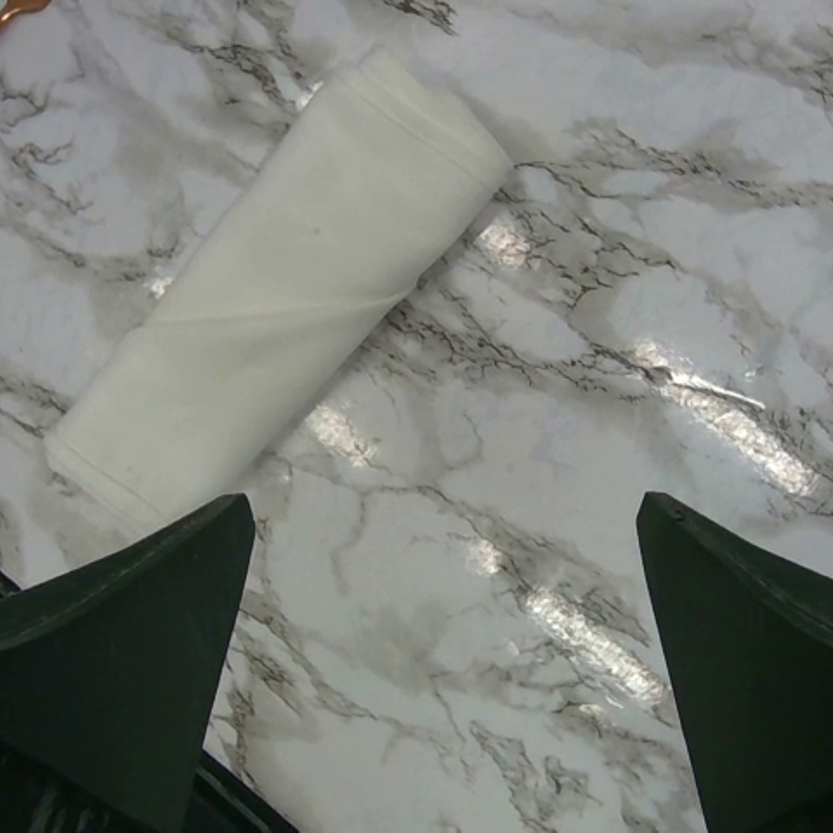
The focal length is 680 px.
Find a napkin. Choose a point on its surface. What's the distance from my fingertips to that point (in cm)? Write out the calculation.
Where the fingertips would meet: pixel (441, 510), depth ≈ 14.9 cm
Napkin: pixel (382, 172), depth ≈ 30.2 cm
Ahead = object depth - fingertip depth = 30.2 - 14.9 = 15.3 cm
Right of the fingertips ≈ -3.3 cm
Down from the fingertips ≈ -12.9 cm
Distance = sqrt(ahead^2 + right^2 + down^2) = sqrt(15.3^2 + (-3.3)^2 + (-12.9)^2) = 20.3 cm
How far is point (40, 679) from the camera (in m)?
0.077
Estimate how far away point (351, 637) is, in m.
0.355
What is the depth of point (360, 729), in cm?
35.9
